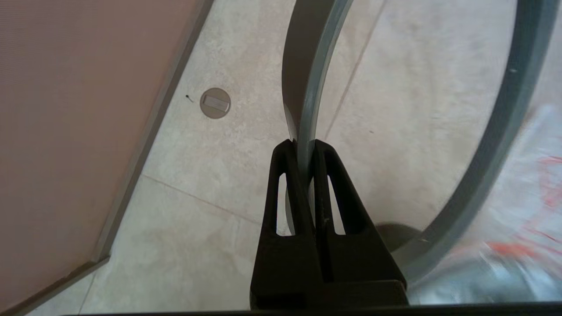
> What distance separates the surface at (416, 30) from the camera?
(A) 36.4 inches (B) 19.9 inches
(B)
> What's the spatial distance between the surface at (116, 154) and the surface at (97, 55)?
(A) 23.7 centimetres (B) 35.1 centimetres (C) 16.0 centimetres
(C)
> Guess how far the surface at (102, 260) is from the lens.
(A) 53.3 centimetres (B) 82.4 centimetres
(A)
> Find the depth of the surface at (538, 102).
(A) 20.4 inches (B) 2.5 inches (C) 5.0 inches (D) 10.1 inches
(A)
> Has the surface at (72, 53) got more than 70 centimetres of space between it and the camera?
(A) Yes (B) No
(B)
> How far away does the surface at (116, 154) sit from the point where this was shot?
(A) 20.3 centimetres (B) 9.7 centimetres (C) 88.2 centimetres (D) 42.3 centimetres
(D)
